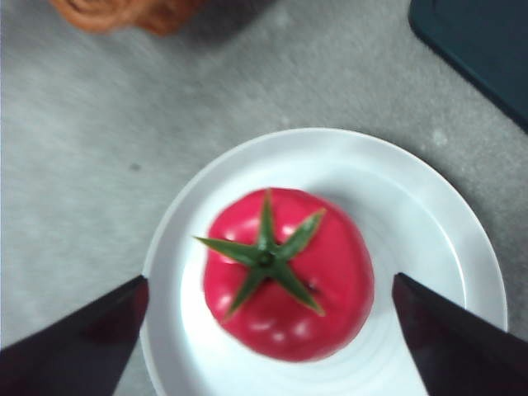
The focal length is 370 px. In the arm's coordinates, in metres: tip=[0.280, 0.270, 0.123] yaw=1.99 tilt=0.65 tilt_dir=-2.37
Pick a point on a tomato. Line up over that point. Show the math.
Tomato: at (286, 273)
Spot straight below the gripper: (290, 286)
Offset right in the image ≈ -0.002 m
Offset up in the image ≈ 0.005 m
Image right, in the arm's axes = (cos(yaw), sin(yaw)) = (cos(1.99), sin(1.99)) = (-0.407, 0.913)
Image up, in the arm's axes = (-sin(yaw), cos(yaw)) = (-0.913, -0.407)
Move = offset right * image right + offset up * image up = -0.002 * (-0.407, 0.913) + 0.005 * (-0.913, -0.407) = (-0.004, -0.004) m
New position = tip + move = (0.280, 0.270) + (-0.004, -0.004) = (0.276, 0.266) m
Distance to move = sqrt((-0.004)^2 + (-0.004)^2) = 0.006 m
Lined up to begin with (within 0.02 m)? 0.006 < 0.02, so yes
